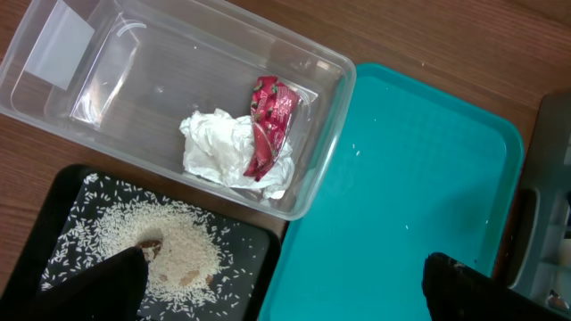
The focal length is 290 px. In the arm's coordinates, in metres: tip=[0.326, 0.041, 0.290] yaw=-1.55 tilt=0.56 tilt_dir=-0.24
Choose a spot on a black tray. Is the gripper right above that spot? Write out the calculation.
Black tray: pixel (252, 239)
Where the gripper would land: (252, 207)
Offset right in the image ≈ 0.005 m
Offset up in the image ≈ -0.046 m
Image right, in the arm's axes = (cos(yaw), sin(yaw)) = (cos(-1.55), sin(-1.55)) = (0.021, -1.000)
Image up, in the arm's axes = (-sin(yaw), cos(yaw)) = (1.000, 0.021)
Move = offset right · image right + offset up · image up = 0.005 · (0.021, -1.000) + (-0.046) · (1.000, 0.021) = (-0.046, -0.006) m
Goal = tip + move = (0.326, 0.041) + (-0.046, -0.006) = (0.280, 0.035) m
Distance to move = √((-0.046)² + (-0.006)²) = 0.046 m
Lined up (within 0.02 m)? 0.046 ≥ 0.02, so no
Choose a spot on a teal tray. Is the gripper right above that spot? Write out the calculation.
Teal tray: pixel (413, 200)
Where the gripper would land: (252, 207)
Offset right in the image ≈ 0.234 m
Offset up in the image ≈ 0.005 m
Image right, in the arm's axes = (cos(yaw), sin(yaw)) = (cos(-1.55), sin(-1.55)) = (0.021, -1.000)
Image up, in the arm's axes = (-sin(yaw), cos(yaw)) = (1.000, 0.021)
Move = offset right · image right + offset up · image up = 0.234 · (0.021, -1.000) + 0.005 · (1.000, 0.021) = (0.010, -0.234) m
Goal = tip + move = (0.326, 0.041) + (0.010, -0.234) = (0.336, -0.193) m
Distance to move = √(0.010² + (-0.234)²) = 0.234 m
Lined up (within 0.02 m)? 0.234 ≥ 0.02, so no
